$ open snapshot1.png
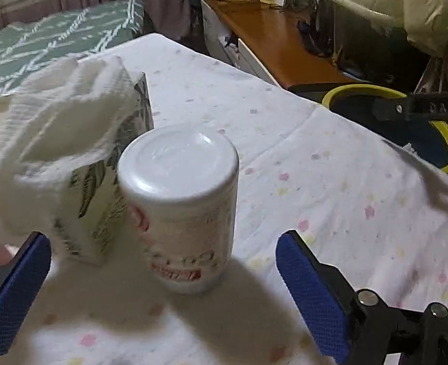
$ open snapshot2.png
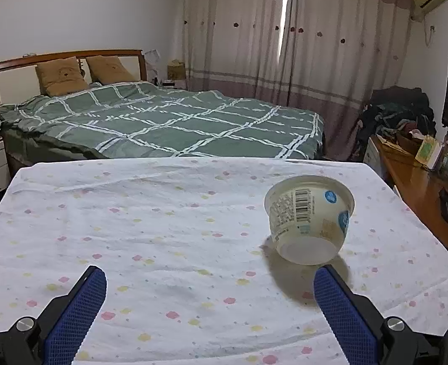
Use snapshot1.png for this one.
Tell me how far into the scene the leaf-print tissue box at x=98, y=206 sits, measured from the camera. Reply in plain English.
14.7cm or so.

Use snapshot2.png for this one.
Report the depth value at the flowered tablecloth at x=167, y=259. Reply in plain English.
I'd say 23.4cm.

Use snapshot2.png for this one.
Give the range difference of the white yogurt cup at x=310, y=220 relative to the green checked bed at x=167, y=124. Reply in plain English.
Estimated -117.4cm.

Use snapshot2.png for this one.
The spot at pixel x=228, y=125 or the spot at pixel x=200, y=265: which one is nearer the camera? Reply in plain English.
The spot at pixel x=200, y=265 is closer to the camera.

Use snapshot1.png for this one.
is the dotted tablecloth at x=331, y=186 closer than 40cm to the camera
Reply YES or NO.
YES.

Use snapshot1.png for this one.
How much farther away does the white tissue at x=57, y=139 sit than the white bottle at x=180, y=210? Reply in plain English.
Looks like 2.4cm.

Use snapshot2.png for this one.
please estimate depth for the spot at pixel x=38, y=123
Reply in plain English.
The depth is 126.0cm.

